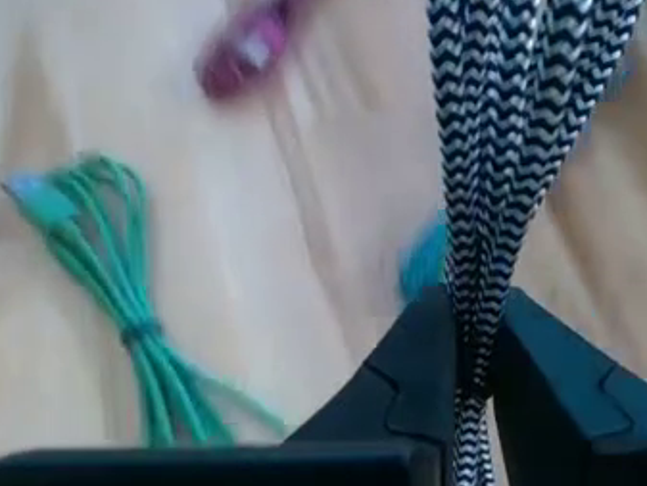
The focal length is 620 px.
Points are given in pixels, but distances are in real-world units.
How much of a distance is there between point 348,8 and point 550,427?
0.891 feet

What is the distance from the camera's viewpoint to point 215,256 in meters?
0.248

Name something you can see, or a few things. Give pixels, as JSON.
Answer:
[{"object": "black-and-white braided cable", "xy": [532, 29]}]

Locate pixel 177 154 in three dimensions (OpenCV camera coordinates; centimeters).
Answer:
(-6.0, -3.7, 26.9)

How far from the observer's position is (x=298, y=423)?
21.9cm

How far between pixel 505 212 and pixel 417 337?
0.020 m

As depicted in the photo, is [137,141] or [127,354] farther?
[137,141]

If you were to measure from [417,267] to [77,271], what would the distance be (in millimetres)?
123

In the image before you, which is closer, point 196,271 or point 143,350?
point 143,350

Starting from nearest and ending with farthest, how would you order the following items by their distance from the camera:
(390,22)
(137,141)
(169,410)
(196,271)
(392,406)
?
(392,406), (169,410), (196,271), (137,141), (390,22)

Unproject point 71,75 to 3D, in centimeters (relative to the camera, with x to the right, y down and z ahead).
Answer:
(-11.0, -7.5, 29.1)

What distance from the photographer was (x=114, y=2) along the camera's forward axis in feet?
1.014

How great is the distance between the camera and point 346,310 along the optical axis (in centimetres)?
23.5

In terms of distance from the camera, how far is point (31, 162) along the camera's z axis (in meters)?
0.271

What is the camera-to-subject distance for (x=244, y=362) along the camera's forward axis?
23.0 centimetres

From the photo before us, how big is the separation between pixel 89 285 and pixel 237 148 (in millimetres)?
78

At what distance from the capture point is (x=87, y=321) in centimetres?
24.0

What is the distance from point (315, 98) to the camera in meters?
0.279
